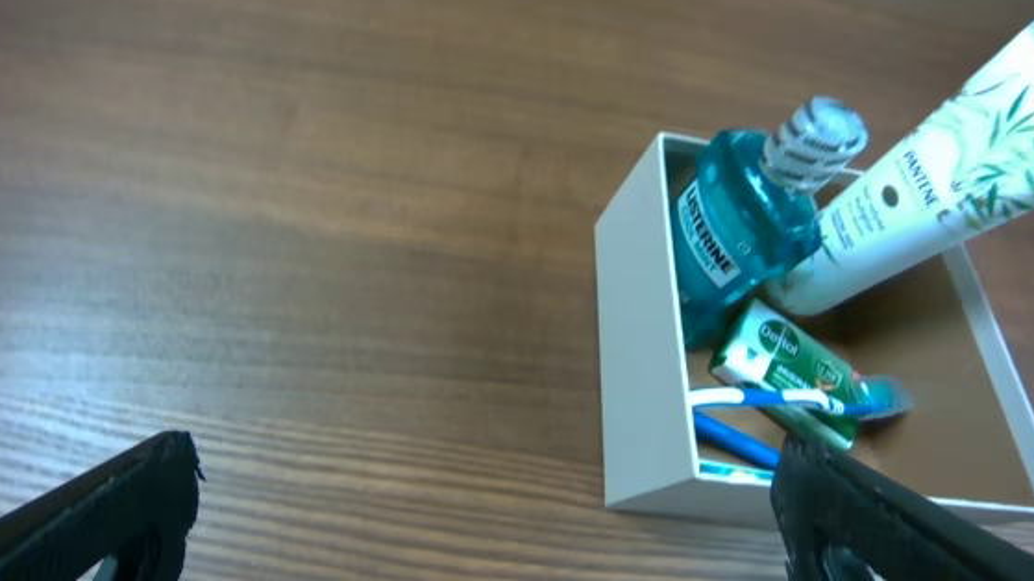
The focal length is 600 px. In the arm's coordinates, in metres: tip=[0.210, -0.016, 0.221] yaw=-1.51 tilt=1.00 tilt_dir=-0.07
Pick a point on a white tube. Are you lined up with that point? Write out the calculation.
White tube: pixel (983, 165)
Going straight down, the gripper lands at: (390, 554)
Gap right in the picture ≈ 0.244 m
Gap up in the picture ≈ 0.152 m
Picture right, in the arm's axes = (cos(yaw), sin(yaw)) = (cos(-1.51), sin(-1.51)) = (0.061, -0.998)
Picture up, in the arm's axes = (-sin(yaw), cos(yaw)) = (0.998, 0.061)
Move = gap right · picture right + gap up · picture up = 0.244 · (0.061, -0.998) + 0.152 · (0.998, 0.061) = (0.167, -0.234) m
Target = tip + move = (0.210, -0.016) + (0.167, -0.234) = (0.377, -0.250) m
Length of the move = √(0.167² + (-0.234)²) = 0.287 m
Lined up (within 0.02 m)? 0.287 ≥ 0.02, so no
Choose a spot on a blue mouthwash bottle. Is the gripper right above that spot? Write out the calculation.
Blue mouthwash bottle: pixel (744, 208)
Going straight down, the gripper lands at: (390, 554)
Gap right in the picture ≈ 0.149 m
Gap up in the picture ≈ 0.146 m
Picture right, in the arm's axes = (cos(yaw), sin(yaw)) = (cos(-1.51), sin(-1.51)) = (0.061, -0.998)
Picture up, in the arm's axes = (-sin(yaw), cos(yaw)) = (0.998, 0.061)
Move = gap right · picture right + gap up · picture up = 0.149 · (0.061, -0.998) + 0.146 · (0.998, 0.061) = (0.155, -0.140) m
Target = tip + move = (0.210, -0.016) + (0.155, -0.140) = (0.365, -0.156) m
Length of the move = √(0.155² + (-0.140)²) = 0.209 m
Lined up (within 0.02 m)? 0.209 ≥ 0.02, so no
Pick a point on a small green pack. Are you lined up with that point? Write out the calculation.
Small green pack: pixel (770, 358)
Going straight down, the gripper lands at: (390, 554)
Gap right in the picture ≈ 0.217 m
Gap up in the picture ≈ 0.110 m
Picture right, in the arm's axes = (cos(yaw), sin(yaw)) = (cos(-1.51), sin(-1.51)) = (0.061, -0.998)
Picture up, in the arm's axes = (-sin(yaw), cos(yaw)) = (0.998, 0.061)
Move = gap right · picture right + gap up · picture up = 0.217 · (0.061, -0.998) + 0.110 · (0.998, 0.061) = (0.123, -0.210) m
Target = tip + move = (0.210, -0.016) + (0.123, -0.210) = (0.333, -0.226) m
Length of the move = √(0.123² + (-0.210)²) = 0.243 m
Lined up (within 0.02 m)? 0.243 ≥ 0.02, so no
